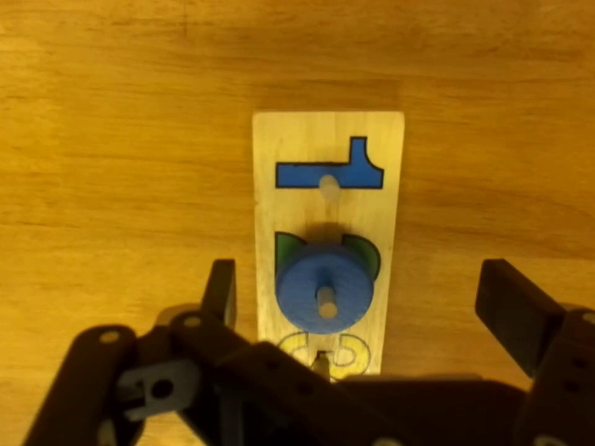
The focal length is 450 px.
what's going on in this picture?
a dark gripper is over a wooden number board with pegs, which has a round blue piece sitting on it and lies on a wooden surface.
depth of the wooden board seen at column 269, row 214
Close to 17.9 centimetres.
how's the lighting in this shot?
it's warm and yellowish, and a bit dim towards the edges.
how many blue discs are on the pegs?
there's just one blue disc.
